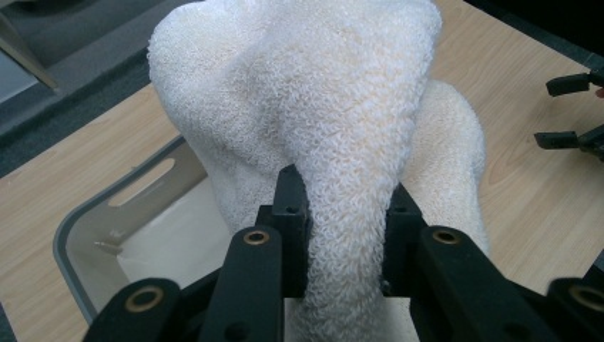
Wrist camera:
Q: Out of the towel at pixel x=306, y=107 and the bin at pixel x=84, y=214, which one is the farther away?
A: bin
Q: I'd like the distance from the camera to the spot at x=79, y=103. I need it in inches. Roughly is fine.
A: 50
Q: Okay, the spot at x=71, y=251 versus the spot at x=581, y=30: which one's closer to the camera?
A: spot at x=71, y=251
Q: The spot at x=493, y=22 closer than 10 inches to the lens?
A: No
Q: The spot at x=83, y=24 vs the spot at x=543, y=84, which is nearer the lens?
A: spot at x=543, y=84
Q: From where this photo was taken, how far away is the spot at x=504, y=314 (inches)? Roughly is fine.
A: 2
